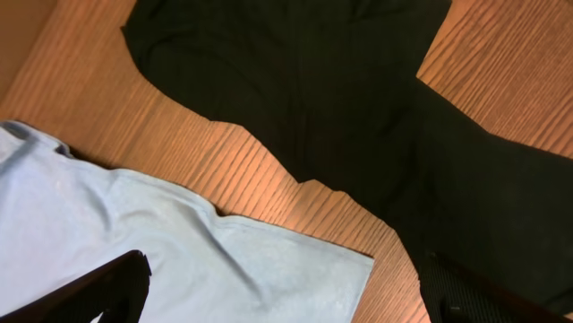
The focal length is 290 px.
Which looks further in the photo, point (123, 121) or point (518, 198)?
point (123, 121)

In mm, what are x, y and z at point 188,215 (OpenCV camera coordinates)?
(-110, 64, 334)

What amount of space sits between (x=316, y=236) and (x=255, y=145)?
0.12 m

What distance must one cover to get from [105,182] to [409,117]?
1.164 ft

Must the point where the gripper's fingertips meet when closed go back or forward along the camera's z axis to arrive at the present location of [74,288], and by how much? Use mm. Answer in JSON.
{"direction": "back", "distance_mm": 29}

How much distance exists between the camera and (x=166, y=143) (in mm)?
337

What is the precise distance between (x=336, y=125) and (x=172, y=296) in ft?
0.90

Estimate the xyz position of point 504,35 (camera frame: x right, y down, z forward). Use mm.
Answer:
(230, -130, 299)

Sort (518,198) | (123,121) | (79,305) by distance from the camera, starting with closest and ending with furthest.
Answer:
1. (79,305)
2. (518,198)
3. (123,121)

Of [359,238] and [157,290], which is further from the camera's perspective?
[157,290]

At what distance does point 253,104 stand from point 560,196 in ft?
1.09

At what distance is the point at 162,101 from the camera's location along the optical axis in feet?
1.10

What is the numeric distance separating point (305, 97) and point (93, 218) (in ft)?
0.95

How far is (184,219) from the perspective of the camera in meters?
0.33

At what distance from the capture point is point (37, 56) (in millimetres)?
349

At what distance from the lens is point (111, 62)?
0.34 meters

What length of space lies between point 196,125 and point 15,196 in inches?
9.80

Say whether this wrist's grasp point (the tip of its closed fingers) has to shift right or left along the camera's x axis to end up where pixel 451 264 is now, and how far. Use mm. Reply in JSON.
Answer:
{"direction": "right", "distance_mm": 47}

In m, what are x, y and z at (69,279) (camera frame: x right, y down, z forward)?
(-0.264, 0.146, 0.353)

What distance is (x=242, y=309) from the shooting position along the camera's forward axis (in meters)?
0.33

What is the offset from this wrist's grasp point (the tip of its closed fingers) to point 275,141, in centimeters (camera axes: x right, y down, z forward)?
(-0.9, -5.6, 22.7)

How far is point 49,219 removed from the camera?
1.160 ft

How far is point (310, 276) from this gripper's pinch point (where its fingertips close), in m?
0.25

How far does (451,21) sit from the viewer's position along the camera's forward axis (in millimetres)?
303

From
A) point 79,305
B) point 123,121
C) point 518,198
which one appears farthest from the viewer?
point 123,121

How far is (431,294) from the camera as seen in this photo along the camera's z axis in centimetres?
8.8

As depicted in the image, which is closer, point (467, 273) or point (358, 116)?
point (467, 273)
